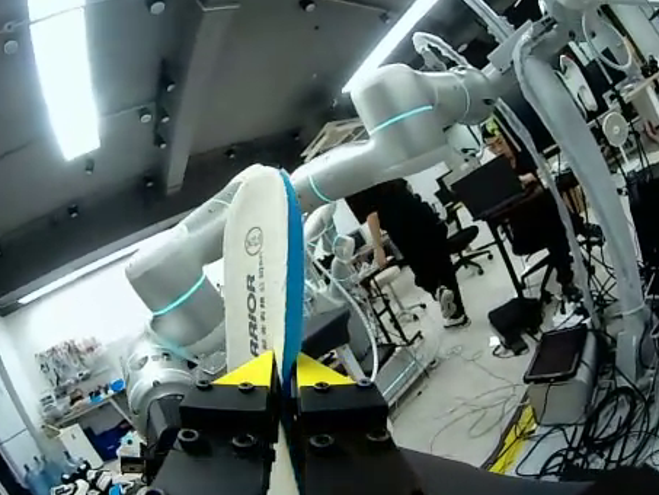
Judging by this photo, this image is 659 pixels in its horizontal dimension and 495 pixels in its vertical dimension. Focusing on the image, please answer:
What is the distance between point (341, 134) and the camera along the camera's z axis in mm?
4668

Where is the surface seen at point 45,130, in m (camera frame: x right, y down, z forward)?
(-2.741, -1.179, 1.884)

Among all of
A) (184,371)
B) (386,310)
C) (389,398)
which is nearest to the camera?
(184,371)

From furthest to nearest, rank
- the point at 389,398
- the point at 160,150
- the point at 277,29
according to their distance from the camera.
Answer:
the point at 160,150, the point at 277,29, the point at 389,398

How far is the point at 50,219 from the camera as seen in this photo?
2990 mm

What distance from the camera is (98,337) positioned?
11.243 feet

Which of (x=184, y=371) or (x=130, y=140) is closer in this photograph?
(x=184, y=371)

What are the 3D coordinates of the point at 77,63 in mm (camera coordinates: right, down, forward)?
(-1236, -955, 949)

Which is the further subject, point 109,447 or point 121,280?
point 121,280

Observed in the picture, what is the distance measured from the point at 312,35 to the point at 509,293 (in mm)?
3487

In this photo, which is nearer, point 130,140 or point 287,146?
point 130,140

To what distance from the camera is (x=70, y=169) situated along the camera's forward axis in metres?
2.602

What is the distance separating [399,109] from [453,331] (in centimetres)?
224.0

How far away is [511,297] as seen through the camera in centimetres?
215.5

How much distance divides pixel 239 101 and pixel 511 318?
3871 millimetres

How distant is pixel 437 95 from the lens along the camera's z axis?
48.5 centimetres

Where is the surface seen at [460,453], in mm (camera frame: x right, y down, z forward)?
(613, 896, 1045)

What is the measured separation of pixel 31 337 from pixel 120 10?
4581mm

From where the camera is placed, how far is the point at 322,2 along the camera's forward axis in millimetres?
2606

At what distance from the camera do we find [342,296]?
6.370 feet

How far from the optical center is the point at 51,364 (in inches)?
114.14

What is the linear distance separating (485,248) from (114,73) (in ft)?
14.859

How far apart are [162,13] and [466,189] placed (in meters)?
2.647
